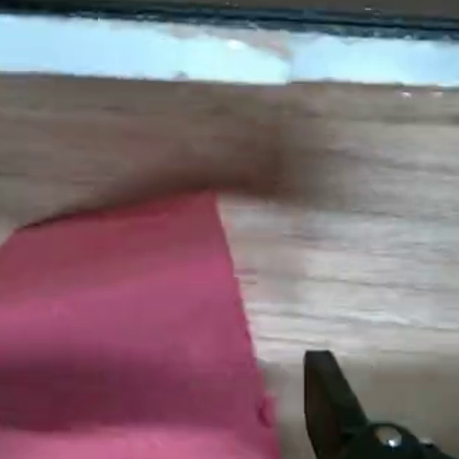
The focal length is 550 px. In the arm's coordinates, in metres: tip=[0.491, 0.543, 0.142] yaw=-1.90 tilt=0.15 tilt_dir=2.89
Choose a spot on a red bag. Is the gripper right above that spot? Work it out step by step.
Red bag: pixel (111, 363)
Where the gripper would land: (160, 358)
Gap right in the image: about -0.008 m
Gap up in the image: about 0.027 m
Image right, in the arm's axes = (cos(yaw), sin(yaw)) = (cos(-1.90), sin(-1.90)) = (-0.323, -0.946)
Image up, in the arm's axes = (-sin(yaw), cos(yaw)) = (0.946, -0.323)
Move = gap right * image right + gap up * image up = -0.008 * (-0.323, -0.946) + 0.027 * (0.946, -0.323) = (0.028, -0.001) m
Goal = tip + move = (0.491, 0.543) + (0.028, -0.001) = (0.519, 0.542) m
Distance to move = sqrt(0.028^2 + (-0.001)^2) = 0.028 m
Lined up (within 0.02 m)? 0.028 >= 0.02, so no
